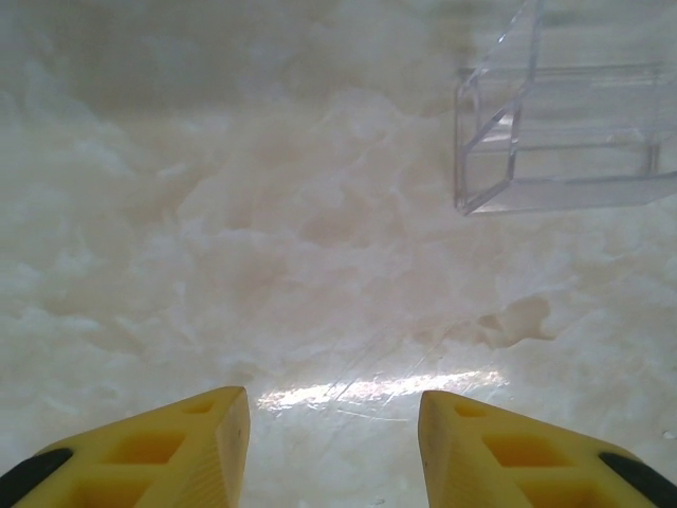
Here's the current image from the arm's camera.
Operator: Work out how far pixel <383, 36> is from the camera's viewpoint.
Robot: 18.8 centimeters
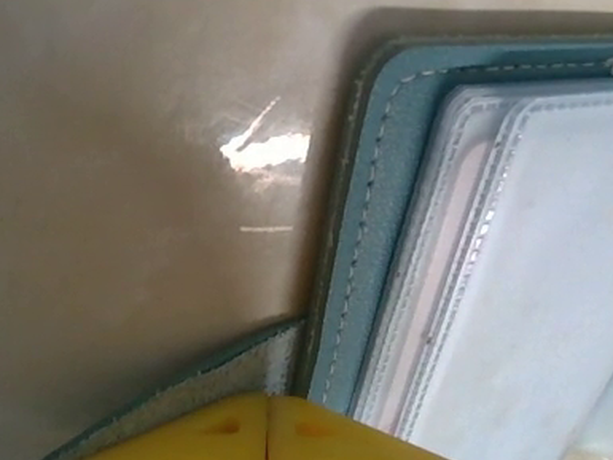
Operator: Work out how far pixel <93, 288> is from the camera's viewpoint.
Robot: 7.1 centimeters
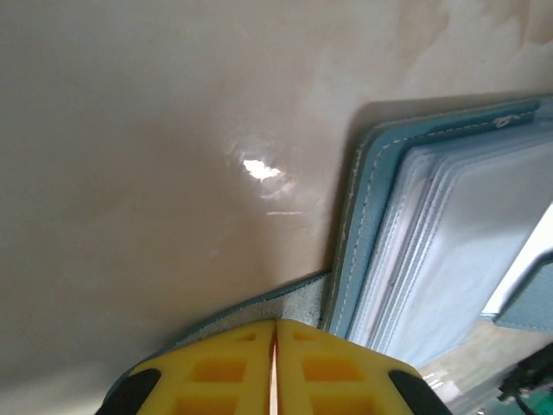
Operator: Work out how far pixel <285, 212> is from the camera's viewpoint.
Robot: 7.2 centimeters
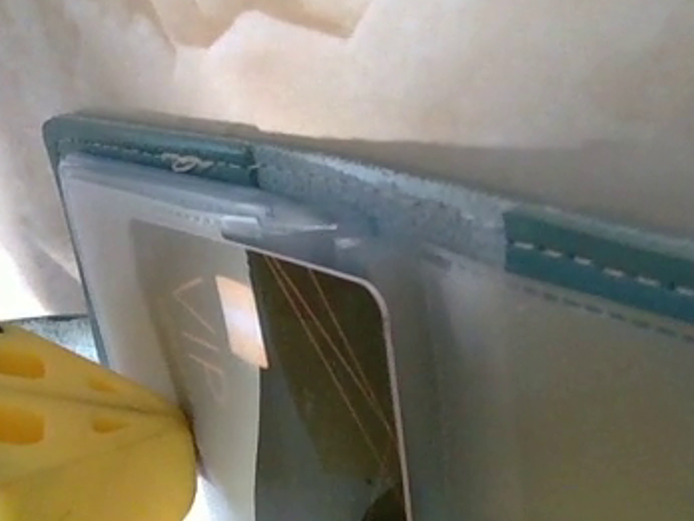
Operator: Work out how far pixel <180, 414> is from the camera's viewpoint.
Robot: 12.4 centimeters
